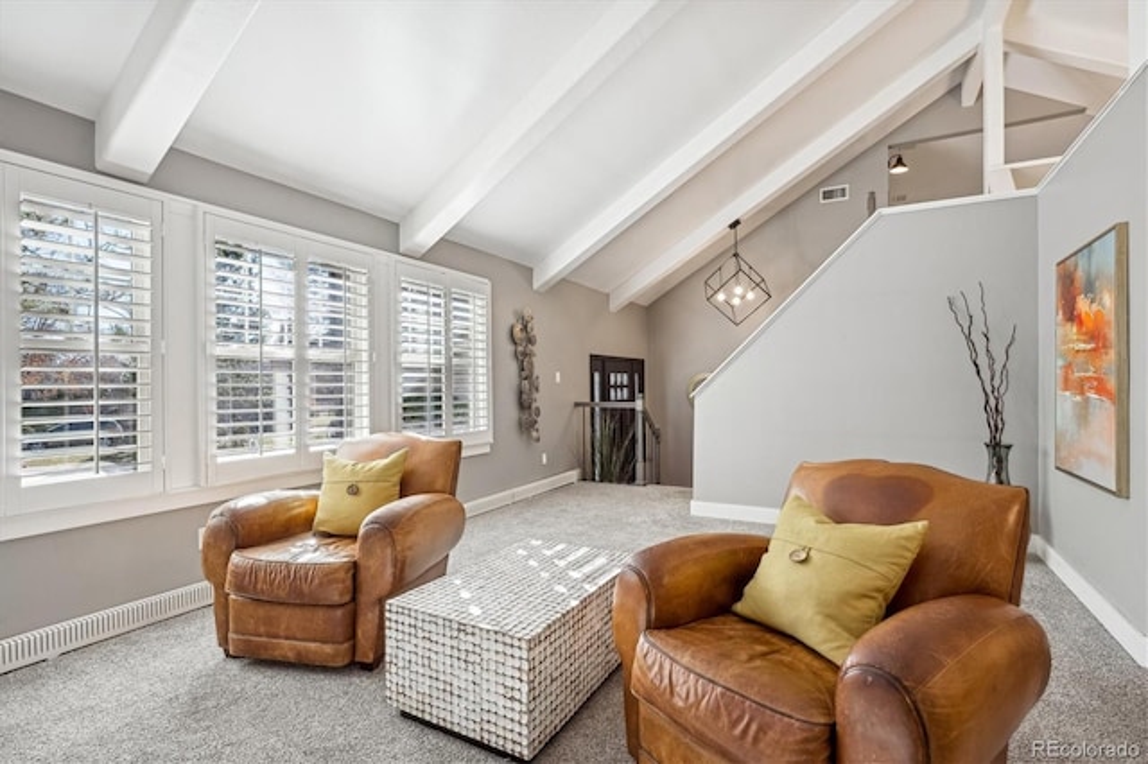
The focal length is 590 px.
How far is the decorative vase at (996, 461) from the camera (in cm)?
372.3
